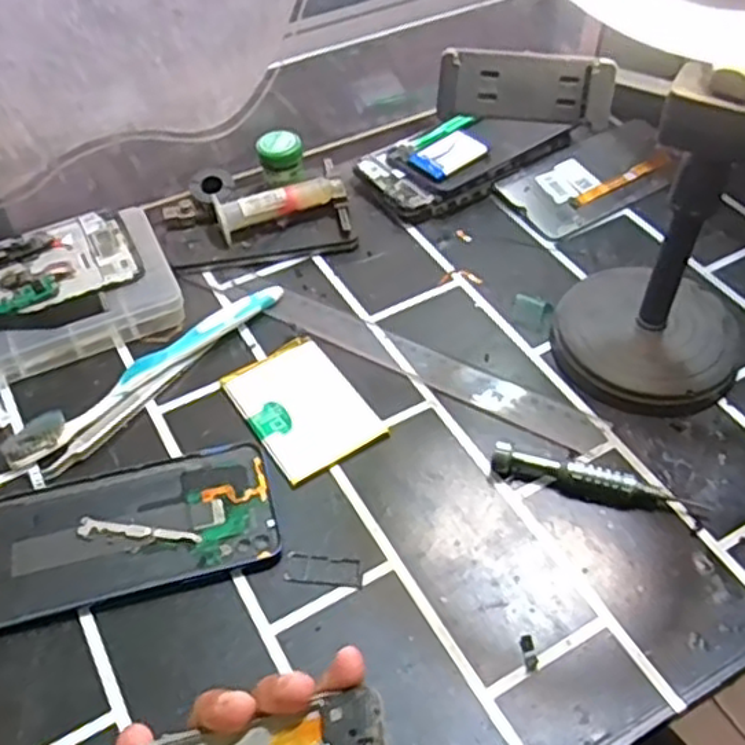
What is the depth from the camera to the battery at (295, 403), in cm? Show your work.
Edges: (269, 355), (344, 459)
Physical span across the line of sight ~ 7.3 cm
Span in pixels = sqrt((344 - 269)**2 + (459 - 355)**2) = 128 px
Focal length ~ 800 px
Distance from the camera = focal length * physical span / span in pixels = 800 * 7.3 / 128 = 45.6 cm
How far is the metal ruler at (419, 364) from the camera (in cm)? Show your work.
Edges: (278, 301), (605, 442)
Physical span across the line of sight ~ 21.6 cm
Span in pixels = sqrt((605 - 278)**2 + (442 - 301)**2) = 356 px
Distance from the camera = focal length * physical span / span in pixels = 800 * 21.6 / 356 = 48.5 cm
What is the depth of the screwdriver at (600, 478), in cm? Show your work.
Edges: (490, 457), (708, 511)
Physical span across the line of sight ~ 11.6 cm
Span in pixels = sqrt((708 - 490)**2 + (511 - 457)**2) = 225 px
Distance from the camera = focal length * physical span / span in pixels = 800 * 11.6 / 225 = 41.2 cm
